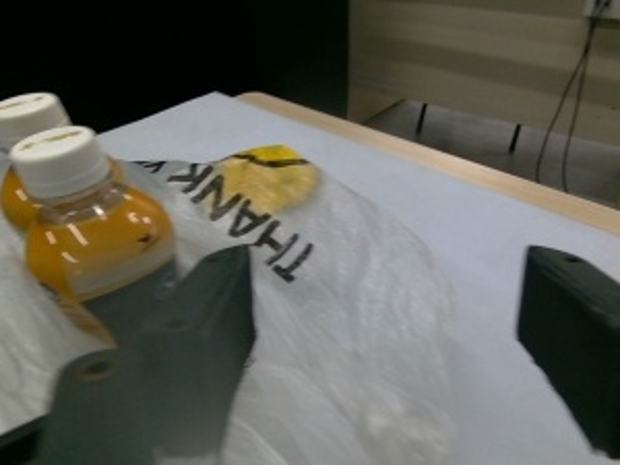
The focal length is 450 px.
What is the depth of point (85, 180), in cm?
17.5
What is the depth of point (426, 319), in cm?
29.7
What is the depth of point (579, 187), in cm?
163.4
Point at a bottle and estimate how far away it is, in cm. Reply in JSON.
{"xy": [100, 236], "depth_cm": 17.9}
